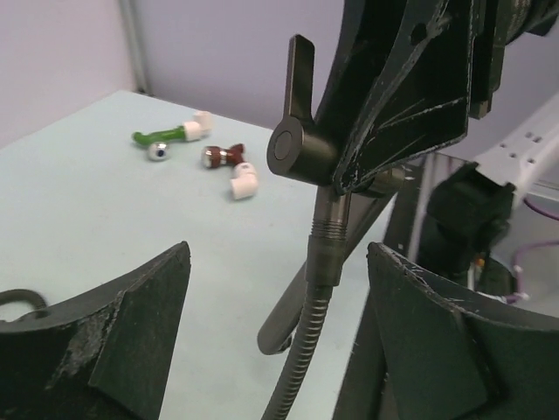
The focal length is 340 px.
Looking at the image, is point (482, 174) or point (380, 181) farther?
point (482, 174)

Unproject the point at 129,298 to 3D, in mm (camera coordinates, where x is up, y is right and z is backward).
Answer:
(-23, -41, -92)

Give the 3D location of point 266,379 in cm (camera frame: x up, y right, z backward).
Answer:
(-17.4, -1.6, -35.5)

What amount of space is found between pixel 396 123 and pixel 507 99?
580mm

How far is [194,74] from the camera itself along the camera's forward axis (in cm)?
83.0

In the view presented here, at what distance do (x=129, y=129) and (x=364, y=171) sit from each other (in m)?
0.661

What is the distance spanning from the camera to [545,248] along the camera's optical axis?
20.63 inches

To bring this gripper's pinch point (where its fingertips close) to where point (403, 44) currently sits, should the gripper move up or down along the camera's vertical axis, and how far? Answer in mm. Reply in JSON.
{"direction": "up", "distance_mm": 96}

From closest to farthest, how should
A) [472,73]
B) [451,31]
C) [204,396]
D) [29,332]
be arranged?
[29,332] → [451,31] → [472,73] → [204,396]

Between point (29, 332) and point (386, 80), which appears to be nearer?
point (29, 332)

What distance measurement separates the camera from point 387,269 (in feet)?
0.389

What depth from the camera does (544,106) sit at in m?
0.400

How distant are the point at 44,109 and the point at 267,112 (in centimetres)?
46.3

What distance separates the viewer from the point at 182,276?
138mm

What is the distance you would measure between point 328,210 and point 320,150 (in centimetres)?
3.5

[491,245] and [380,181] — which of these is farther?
[491,245]

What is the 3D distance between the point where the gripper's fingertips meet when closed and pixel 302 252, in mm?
343

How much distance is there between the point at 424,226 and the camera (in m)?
0.523

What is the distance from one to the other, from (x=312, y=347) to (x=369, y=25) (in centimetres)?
18.0

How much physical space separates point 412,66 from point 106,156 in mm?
614

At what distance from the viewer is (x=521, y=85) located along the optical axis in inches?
23.24

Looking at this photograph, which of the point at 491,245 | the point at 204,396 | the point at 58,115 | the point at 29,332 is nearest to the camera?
the point at 29,332

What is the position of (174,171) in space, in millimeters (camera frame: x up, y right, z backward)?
(75, -194, -611)

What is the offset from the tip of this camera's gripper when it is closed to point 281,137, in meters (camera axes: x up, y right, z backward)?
(0.056, 0.001, -0.024)

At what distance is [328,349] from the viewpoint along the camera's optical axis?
384mm

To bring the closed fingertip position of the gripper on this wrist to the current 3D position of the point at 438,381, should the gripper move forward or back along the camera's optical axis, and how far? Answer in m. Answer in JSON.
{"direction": "back", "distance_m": 0.068}

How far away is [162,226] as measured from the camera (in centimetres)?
50.8
